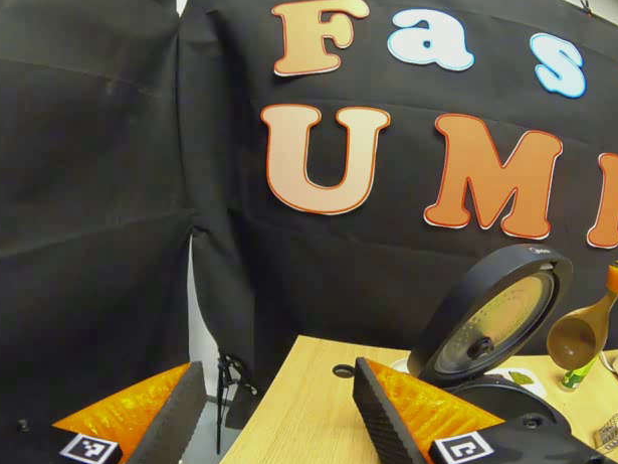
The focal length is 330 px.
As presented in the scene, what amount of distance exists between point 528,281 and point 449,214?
1.426 feet

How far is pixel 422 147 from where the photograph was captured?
732 mm

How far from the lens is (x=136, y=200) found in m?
0.71

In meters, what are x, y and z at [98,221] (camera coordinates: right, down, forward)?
(-0.449, -0.024, 0.583)

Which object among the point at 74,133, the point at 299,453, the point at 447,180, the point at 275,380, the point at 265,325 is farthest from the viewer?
the point at 265,325

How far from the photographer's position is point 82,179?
20.94 inches

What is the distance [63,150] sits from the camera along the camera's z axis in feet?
1.55

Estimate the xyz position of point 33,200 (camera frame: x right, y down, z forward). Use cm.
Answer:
(-48.7, -6.3, 41.3)

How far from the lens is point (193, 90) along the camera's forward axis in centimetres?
85.9

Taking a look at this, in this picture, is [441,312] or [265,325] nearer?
[441,312]

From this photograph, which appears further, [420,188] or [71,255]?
[420,188]

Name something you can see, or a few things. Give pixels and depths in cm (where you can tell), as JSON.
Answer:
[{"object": "wooden spoon", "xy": [574, 341]}, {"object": "black rice cooker", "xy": [502, 394], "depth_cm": 37.6}, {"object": "small wire rack", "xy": [615, 427]}]

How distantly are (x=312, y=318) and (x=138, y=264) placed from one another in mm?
554

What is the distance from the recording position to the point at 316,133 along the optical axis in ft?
2.61

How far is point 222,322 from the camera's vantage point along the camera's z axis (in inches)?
42.13

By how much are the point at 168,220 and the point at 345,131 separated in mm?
549

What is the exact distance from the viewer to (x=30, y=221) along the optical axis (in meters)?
0.41

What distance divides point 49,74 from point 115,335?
0.68m
